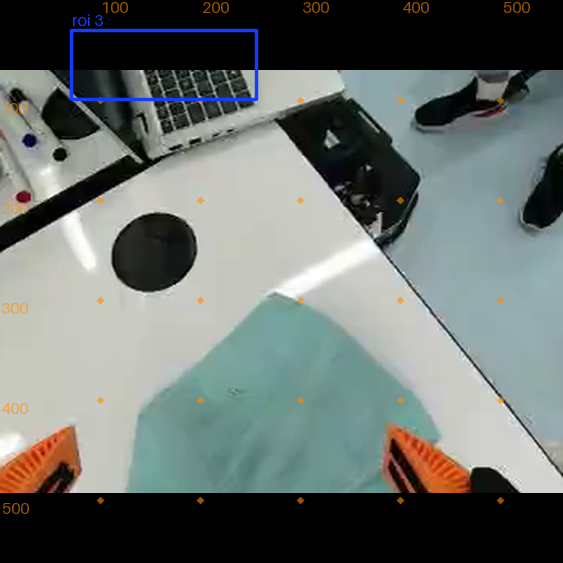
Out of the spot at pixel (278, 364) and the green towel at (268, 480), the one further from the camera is the spot at pixel (278, 364).
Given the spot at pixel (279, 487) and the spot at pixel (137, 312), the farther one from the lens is the spot at pixel (137, 312).
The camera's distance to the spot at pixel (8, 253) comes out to 15 in.
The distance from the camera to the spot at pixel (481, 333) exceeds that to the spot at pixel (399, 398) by 34 in.
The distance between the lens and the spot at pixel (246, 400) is 12 in.
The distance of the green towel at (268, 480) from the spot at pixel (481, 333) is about 42 in.
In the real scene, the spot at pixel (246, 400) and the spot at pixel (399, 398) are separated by 5 in, point to point.
